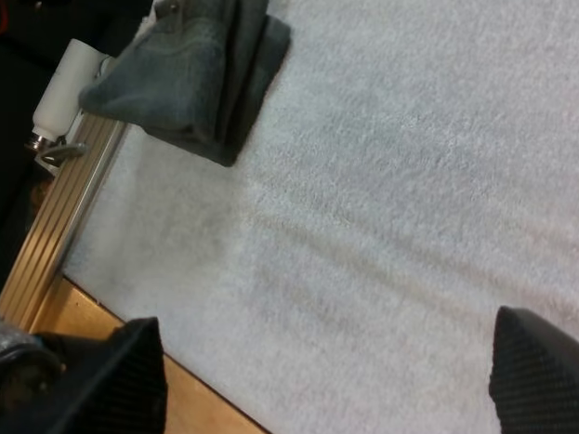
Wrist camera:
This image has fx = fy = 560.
Between the spot at (x=9, y=29) and the spot at (x=229, y=137), the one closer to the camera is the spot at (x=229, y=137).
Straight-line distance, the spot at (x=109, y=303) to the spot at (x=69, y=156): 205 mm.
The distance between the lens and the spot at (x=109, y=303) is 594 mm.
Relative to the camera, the spot at (x=217, y=192) sits at a depth of 556 mm.
Between the spot at (x=414, y=367) and the spot at (x=69, y=156), the more distant from the lens is the spot at (x=69, y=156).
